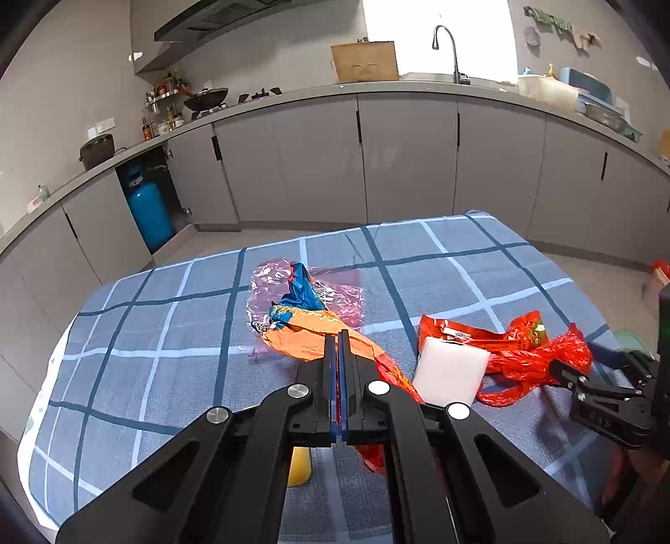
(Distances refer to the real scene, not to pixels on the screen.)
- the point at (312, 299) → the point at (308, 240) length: 263 millimeters
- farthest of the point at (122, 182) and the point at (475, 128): the point at (122, 182)
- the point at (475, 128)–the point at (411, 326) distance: 1007 millimeters
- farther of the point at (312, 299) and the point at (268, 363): the point at (268, 363)
